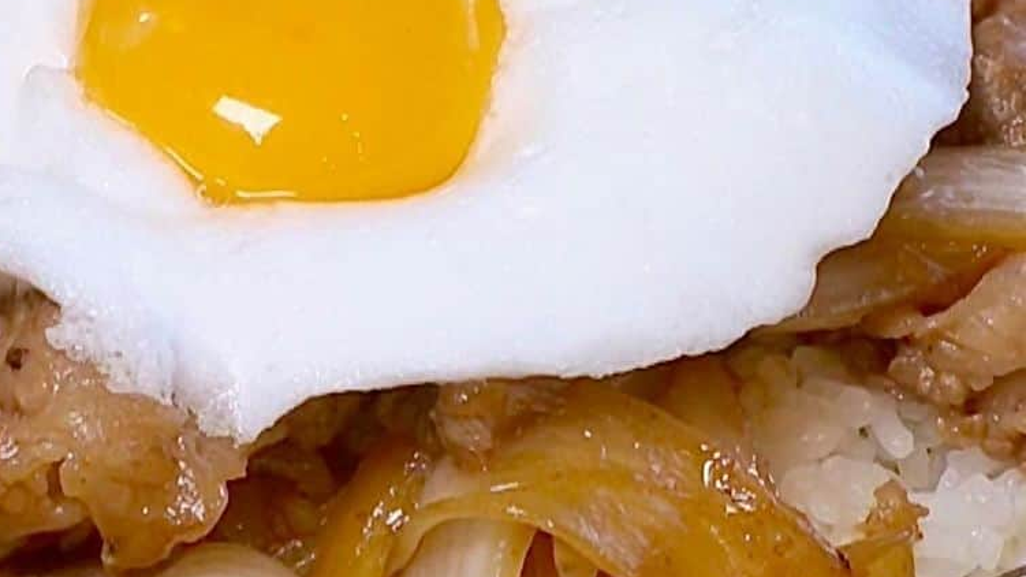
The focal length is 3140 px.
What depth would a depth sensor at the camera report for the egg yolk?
293 mm.
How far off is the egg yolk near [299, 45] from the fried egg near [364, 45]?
6 mm.
